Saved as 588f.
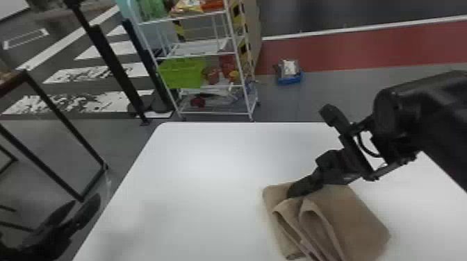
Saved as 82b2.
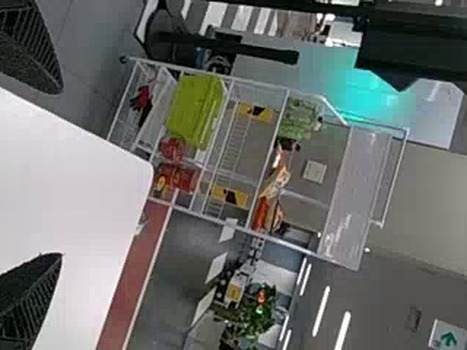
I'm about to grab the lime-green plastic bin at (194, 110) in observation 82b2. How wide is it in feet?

Approx. 0.9 ft

